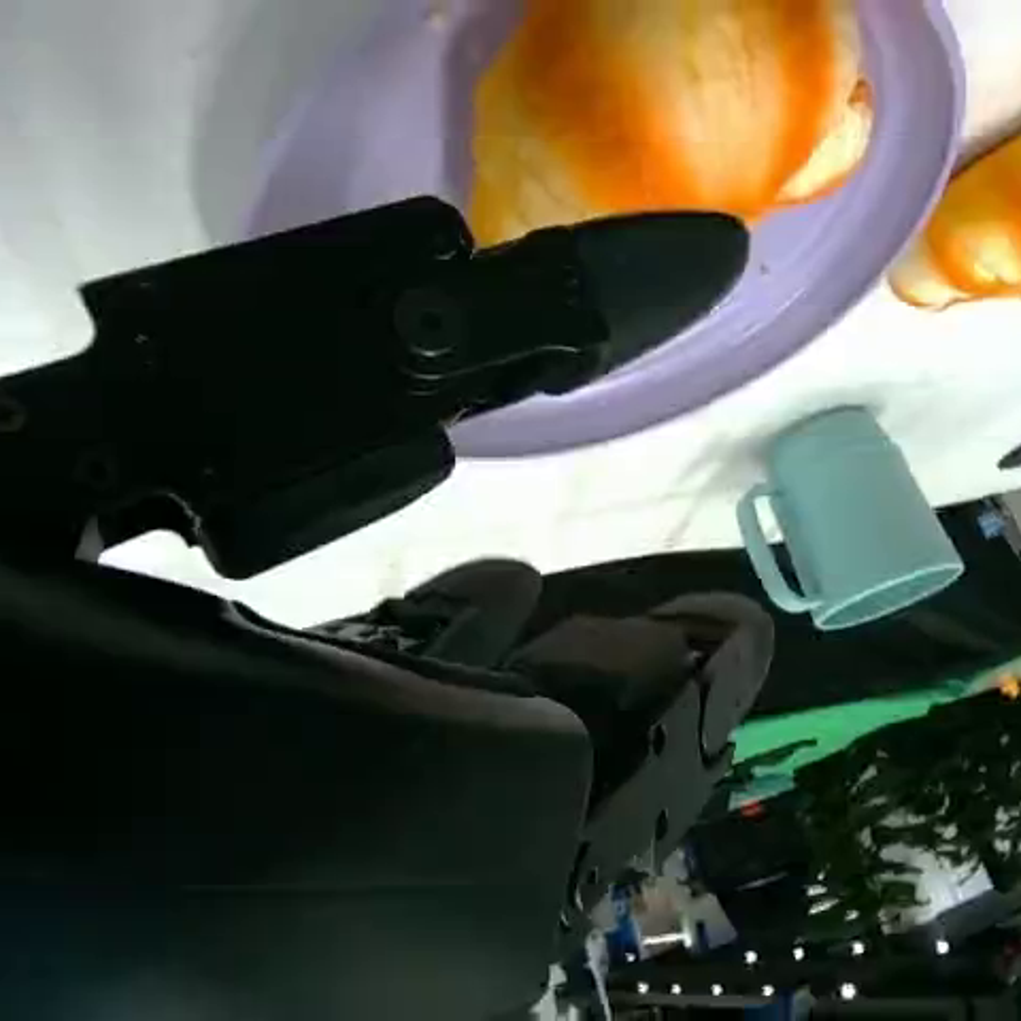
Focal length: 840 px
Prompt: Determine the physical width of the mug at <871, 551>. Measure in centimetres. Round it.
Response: 9

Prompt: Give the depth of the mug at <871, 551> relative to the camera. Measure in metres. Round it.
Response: 0.39

